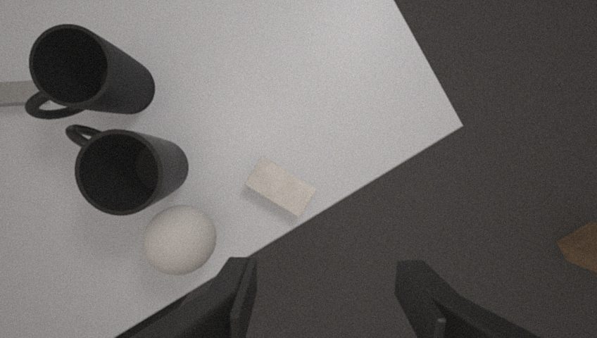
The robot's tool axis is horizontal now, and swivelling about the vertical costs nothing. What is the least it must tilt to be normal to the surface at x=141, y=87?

3°

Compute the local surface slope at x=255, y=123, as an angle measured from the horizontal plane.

0°

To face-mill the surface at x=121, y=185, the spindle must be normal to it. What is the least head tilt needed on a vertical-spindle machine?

85°

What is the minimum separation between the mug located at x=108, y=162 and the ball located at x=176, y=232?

1.0 cm

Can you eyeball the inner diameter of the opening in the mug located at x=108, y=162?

7.1 cm

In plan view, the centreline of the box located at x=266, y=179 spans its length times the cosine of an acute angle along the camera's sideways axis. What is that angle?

32°

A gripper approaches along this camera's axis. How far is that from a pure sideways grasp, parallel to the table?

85°

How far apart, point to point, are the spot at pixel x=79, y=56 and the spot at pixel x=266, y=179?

22.7 cm

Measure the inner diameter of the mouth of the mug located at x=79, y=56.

6.4 cm

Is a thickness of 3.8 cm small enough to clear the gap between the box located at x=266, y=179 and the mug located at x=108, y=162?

yes

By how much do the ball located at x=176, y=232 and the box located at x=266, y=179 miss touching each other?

5.2 cm

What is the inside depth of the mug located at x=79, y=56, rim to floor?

8.1 cm

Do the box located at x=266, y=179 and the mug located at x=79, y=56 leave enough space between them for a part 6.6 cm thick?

yes

